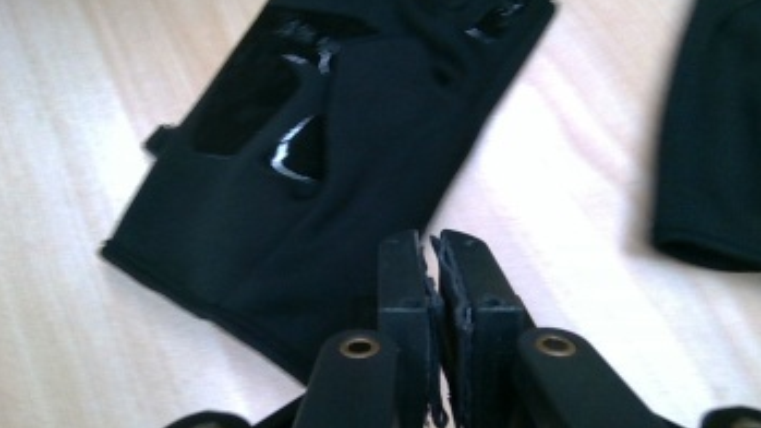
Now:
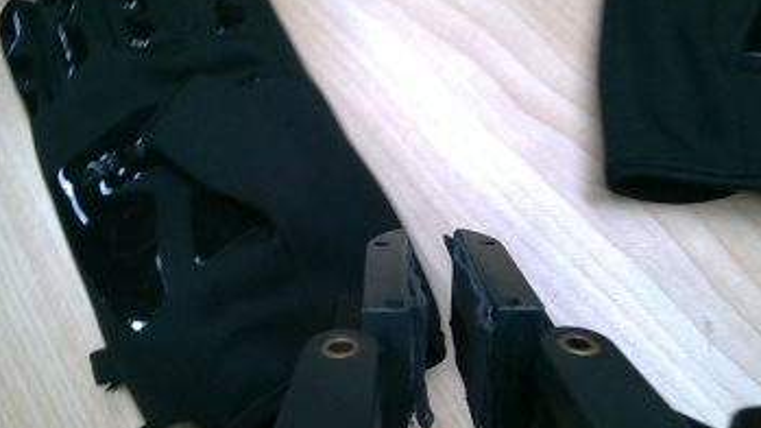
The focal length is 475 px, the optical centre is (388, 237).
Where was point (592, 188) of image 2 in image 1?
[634, 241]
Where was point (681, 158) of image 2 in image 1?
[727, 229]
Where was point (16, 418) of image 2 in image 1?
[64, 374]
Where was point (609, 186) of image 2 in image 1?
[653, 243]
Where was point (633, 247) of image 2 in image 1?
[663, 305]
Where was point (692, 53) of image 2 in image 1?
[756, 124]
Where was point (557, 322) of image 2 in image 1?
hidden
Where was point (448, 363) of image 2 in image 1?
hidden
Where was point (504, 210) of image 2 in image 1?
[546, 249]
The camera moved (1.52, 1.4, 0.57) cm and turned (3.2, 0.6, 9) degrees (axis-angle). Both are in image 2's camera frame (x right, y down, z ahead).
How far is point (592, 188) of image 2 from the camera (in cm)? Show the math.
In image 1: (634, 241)
Lens distortion: small
With the camera's turn undone = (634, 241) rotated by (-3.2, -0.6, -9) degrees = (627, 229)
Shift in y = 229 - 188 = 41 px
Pixels from centre = 229 - 237 = -8 px
Depth = (focal length * move down - pixels from centre * move ahead) / shift = (475 * 1.4 - (-8) * 0.57) / 41 = (665 - (-4.56)) / 41 = 669.56 / 41 = 16.3 cm
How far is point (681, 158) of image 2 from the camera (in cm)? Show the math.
In image 1: (727, 229)
Lens distortion: small
With the camera's turn undone = (727, 229) rotated by (-3.2, -0.6, -9) degrees = (715, 203)
Shift in y = 203 - 158 = 45 px
Pixels from centre = 203 - 237 = -34 px
Depth = (focal length * move down - pixels from centre * move ahead) / shift = (475 * 1.4 - (-34) * 0.57) / 45 = (665 - (-19.38)) / 45 = 684.38 / 45 = 15.2 cm
